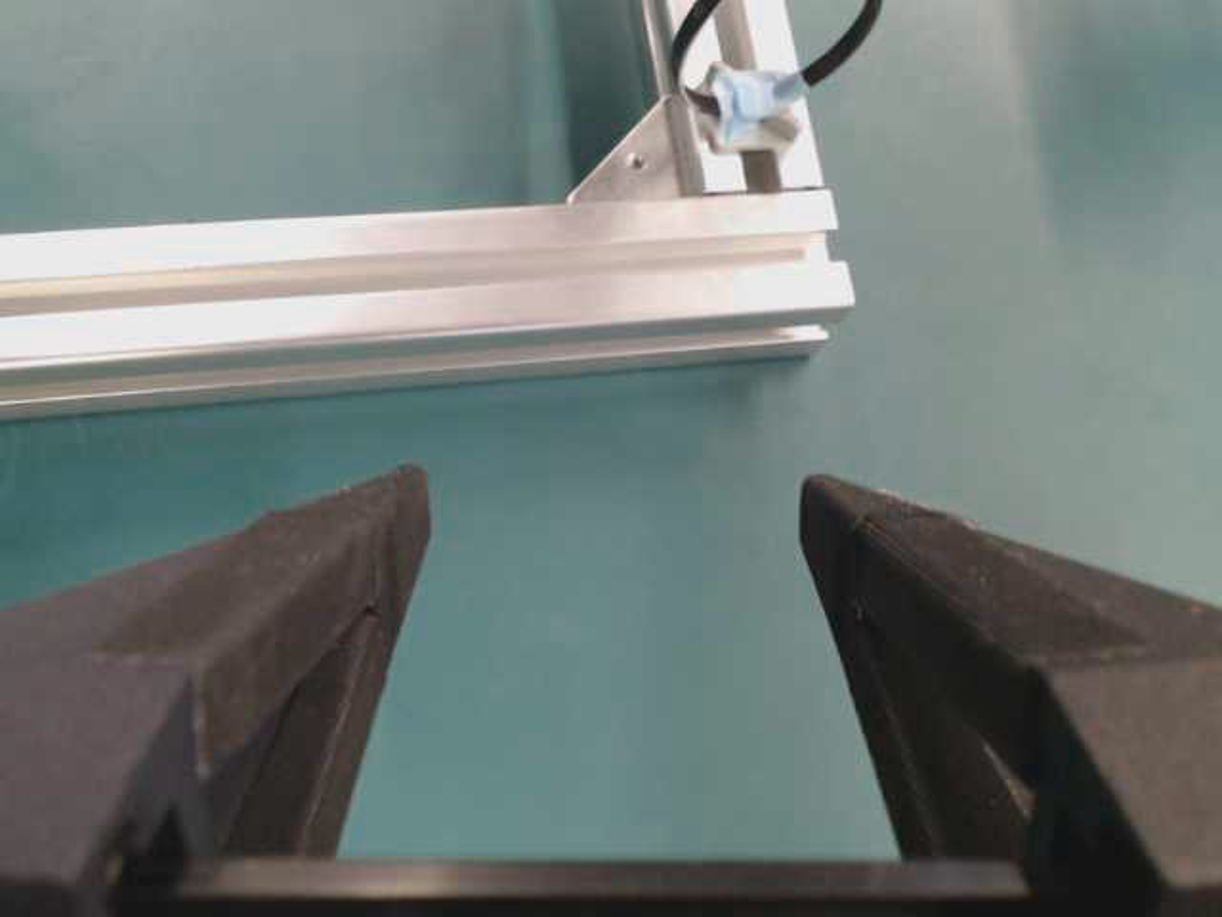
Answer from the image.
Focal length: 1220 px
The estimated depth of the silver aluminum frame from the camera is 27.1 cm.
